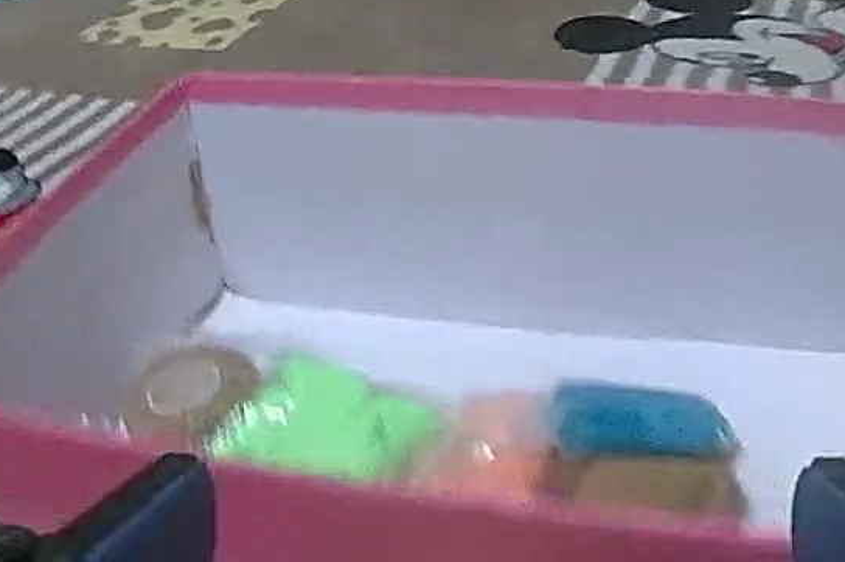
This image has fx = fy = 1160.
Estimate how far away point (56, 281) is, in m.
0.380
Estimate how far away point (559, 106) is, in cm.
41.1
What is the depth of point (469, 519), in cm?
23.6
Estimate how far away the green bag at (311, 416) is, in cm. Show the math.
True size ≈ 6.4 cm
Endpoints: (244, 401), (434, 444)
Size in the image = sqrt((434 - 244)^2 + (444 - 401)^2) = 195 px
Distance = focal length * true size / size in the image = 1160 * 6.4 / 195 = 38.1 cm
